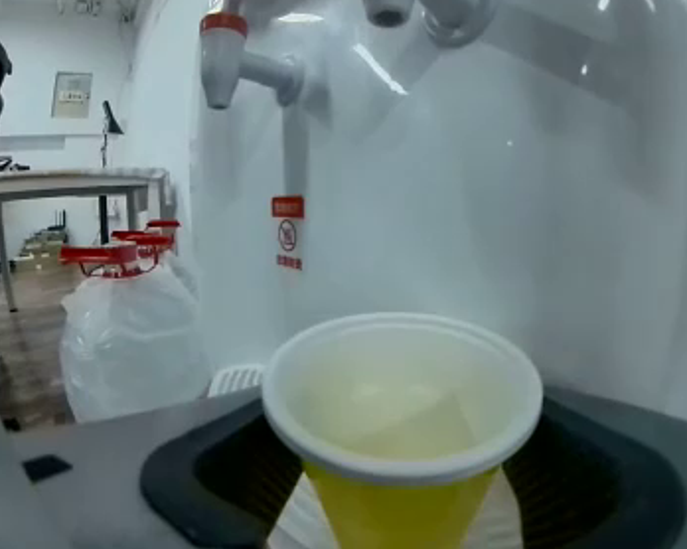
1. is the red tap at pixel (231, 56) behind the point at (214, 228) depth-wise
No.
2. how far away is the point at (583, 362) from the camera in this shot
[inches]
About 2.8 in.
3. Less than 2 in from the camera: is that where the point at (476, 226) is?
No.
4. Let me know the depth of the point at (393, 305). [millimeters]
About 124 mm.
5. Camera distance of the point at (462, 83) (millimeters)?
About 81 mm.
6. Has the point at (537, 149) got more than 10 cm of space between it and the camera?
No.
